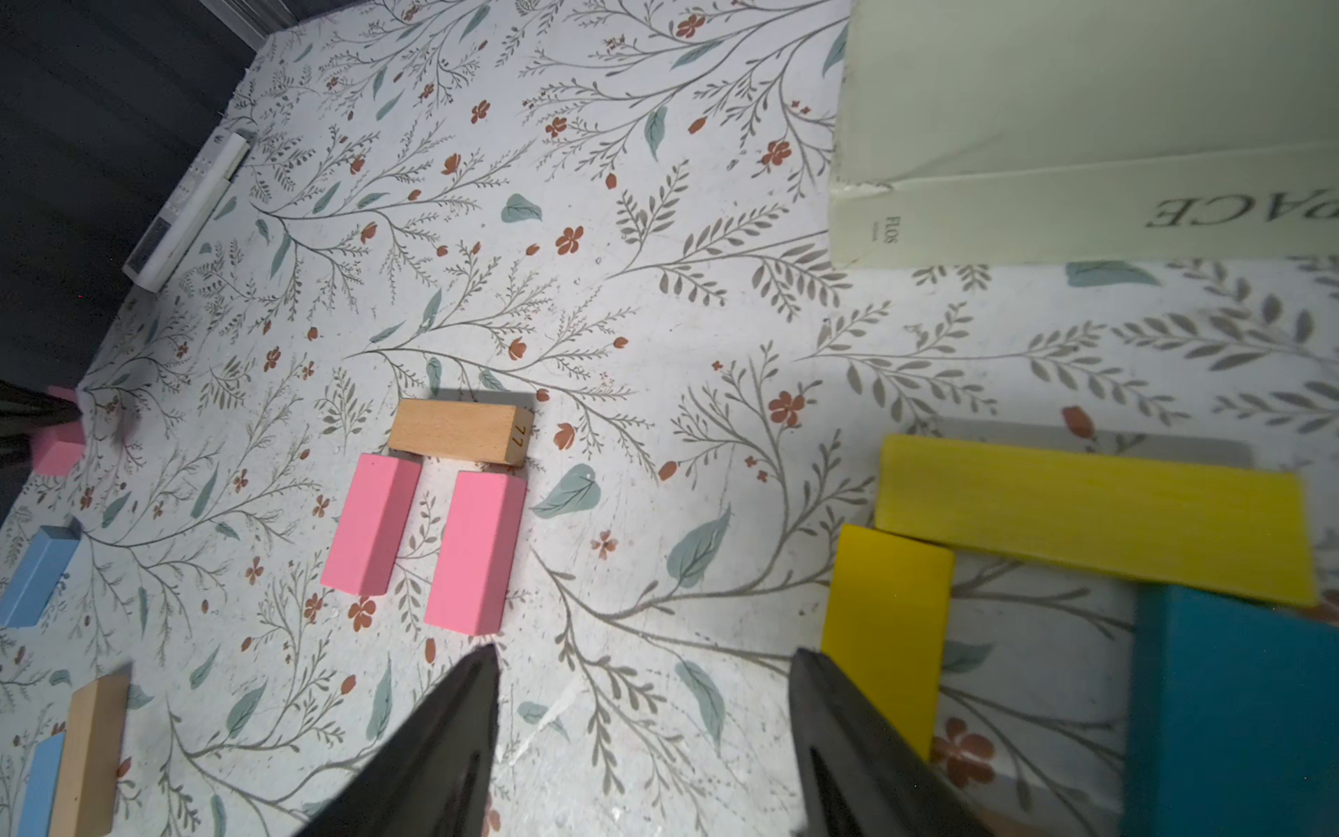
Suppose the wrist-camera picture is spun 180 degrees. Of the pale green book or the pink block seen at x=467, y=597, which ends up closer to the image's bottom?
the pale green book
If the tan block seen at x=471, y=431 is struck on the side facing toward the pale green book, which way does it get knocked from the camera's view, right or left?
left
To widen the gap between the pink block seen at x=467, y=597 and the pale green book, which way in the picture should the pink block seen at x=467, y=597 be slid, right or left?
left
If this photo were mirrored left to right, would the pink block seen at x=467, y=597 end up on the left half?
no
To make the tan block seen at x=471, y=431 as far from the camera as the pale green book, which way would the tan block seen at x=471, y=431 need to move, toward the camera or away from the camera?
toward the camera
